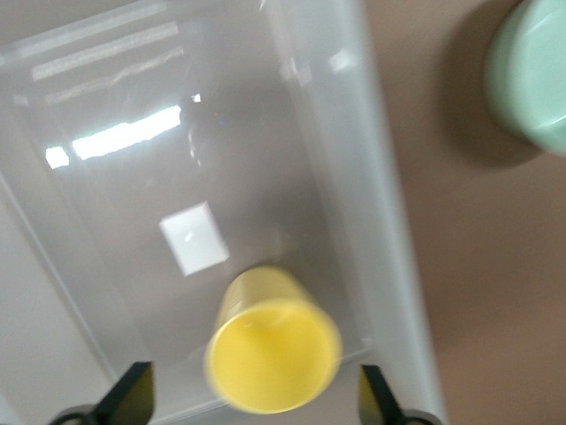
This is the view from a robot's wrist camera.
Compute the displacement from the fingertips to the bowl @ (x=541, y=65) in the end-effector frame. [cm] right 19.5 cm, up 17.9 cm and forward 12.5 cm
How far would my fingertips travel in a straight line to get to the cup, in cm? 11.7 cm
